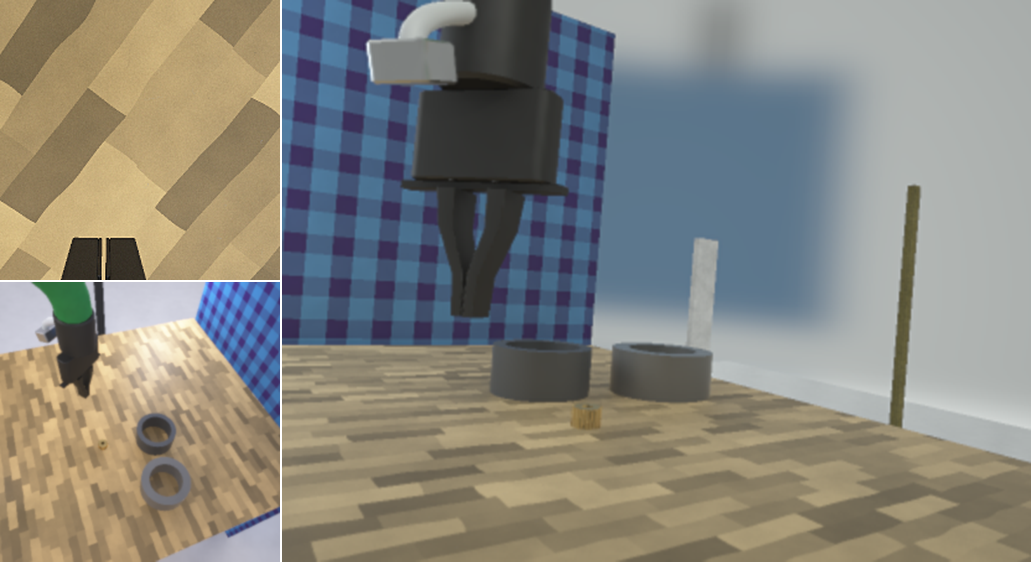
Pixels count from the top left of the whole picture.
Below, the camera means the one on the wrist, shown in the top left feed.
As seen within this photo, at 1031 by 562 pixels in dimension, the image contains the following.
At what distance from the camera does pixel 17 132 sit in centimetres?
22.7

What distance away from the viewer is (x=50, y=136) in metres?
0.228

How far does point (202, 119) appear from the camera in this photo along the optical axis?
230 mm

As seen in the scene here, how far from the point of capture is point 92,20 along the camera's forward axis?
0.218 m

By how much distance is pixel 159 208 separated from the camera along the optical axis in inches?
9.39

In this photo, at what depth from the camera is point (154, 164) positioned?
0.766ft

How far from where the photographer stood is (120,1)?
0.712 ft
